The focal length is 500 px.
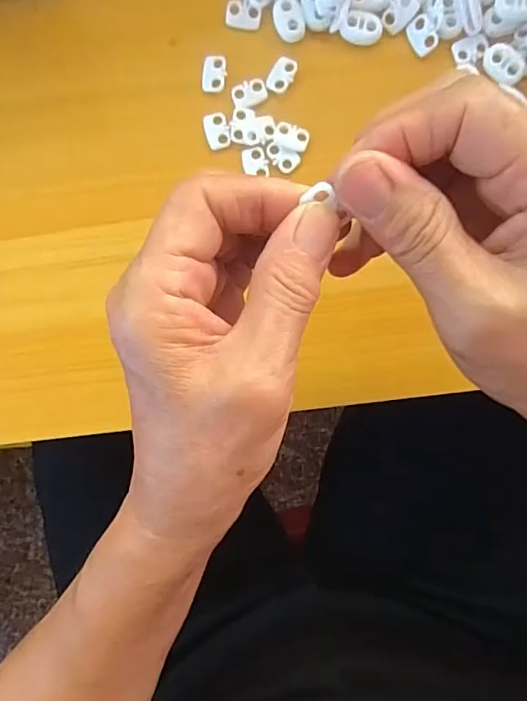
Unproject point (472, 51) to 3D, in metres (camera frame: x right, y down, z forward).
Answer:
(0.111, -0.158, 0.277)

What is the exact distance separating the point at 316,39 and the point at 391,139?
16.0cm

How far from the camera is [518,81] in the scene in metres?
0.274

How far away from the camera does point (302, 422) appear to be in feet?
2.669

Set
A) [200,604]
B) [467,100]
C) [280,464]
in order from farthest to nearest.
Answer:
[280,464] → [200,604] → [467,100]

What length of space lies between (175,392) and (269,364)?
0.102ft

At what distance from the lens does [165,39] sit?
28.3cm

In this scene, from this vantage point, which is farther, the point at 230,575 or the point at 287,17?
the point at 230,575

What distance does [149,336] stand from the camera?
0.157 m

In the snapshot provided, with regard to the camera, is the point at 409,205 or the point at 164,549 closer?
the point at 409,205

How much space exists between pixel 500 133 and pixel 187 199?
0.094 m

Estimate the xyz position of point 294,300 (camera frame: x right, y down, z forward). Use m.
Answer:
(0.010, -0.015, 0.161)

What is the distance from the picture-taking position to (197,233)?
16.2 centimetres

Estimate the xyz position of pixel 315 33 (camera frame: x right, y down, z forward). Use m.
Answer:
(0.028, -0.169, 0.280)

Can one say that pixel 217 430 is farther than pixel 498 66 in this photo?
No

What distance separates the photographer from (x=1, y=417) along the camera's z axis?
0.298 metres

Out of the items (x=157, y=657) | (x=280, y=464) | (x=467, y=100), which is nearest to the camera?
(x=467, y=100)

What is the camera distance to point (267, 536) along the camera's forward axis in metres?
0.402

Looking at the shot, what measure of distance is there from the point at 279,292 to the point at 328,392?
12.8 centimetres

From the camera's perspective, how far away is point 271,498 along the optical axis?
804 mm

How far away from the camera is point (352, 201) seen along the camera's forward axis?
0.164m

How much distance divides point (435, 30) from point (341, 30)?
0.049 meters

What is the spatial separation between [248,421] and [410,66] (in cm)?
22.9
